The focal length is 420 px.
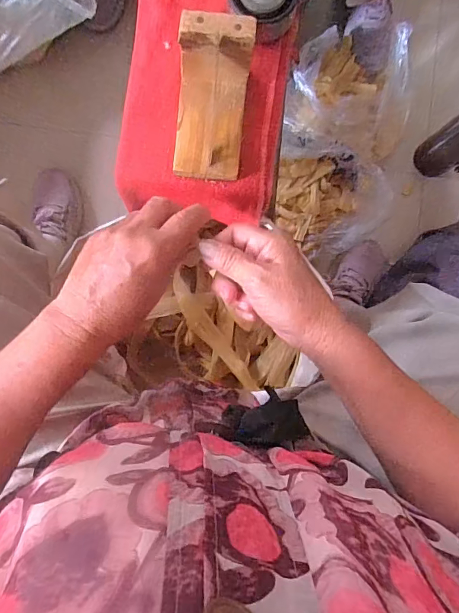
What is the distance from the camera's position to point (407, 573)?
0.707ft

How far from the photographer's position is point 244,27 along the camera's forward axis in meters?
0.324

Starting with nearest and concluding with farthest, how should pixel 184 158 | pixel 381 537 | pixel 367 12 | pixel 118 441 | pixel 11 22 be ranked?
pixel 381 537 → pixel 118 441 → pixel 184 158 → pixel 11 22 → pixel 367 12

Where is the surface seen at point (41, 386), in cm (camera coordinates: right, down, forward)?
(-13.3, 5.7, 29.7)

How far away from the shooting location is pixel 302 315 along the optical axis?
0.306 m

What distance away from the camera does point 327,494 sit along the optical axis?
0.251m

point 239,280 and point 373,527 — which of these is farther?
point 239,280

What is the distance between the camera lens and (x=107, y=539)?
196mm

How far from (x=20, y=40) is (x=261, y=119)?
512 mm

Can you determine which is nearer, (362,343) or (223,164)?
(362,343)

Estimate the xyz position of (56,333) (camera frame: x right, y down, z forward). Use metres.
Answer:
(-0.122, 0.019, 0.299)

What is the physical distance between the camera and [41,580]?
7.18 inches

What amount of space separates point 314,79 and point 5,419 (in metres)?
0.720

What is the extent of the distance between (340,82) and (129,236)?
0.615 metres

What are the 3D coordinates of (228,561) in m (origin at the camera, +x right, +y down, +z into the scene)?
(-0.001, 0.119, 0.198)

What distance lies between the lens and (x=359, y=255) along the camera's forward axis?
78.6cm

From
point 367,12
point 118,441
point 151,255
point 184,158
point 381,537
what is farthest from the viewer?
point 367,12

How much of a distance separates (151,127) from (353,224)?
47.6 centimetres

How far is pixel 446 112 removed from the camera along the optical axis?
2.730 ft

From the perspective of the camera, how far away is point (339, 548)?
209mm

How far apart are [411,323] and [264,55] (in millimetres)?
299

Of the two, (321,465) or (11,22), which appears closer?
(321,465)

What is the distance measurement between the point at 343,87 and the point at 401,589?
2.467 ft
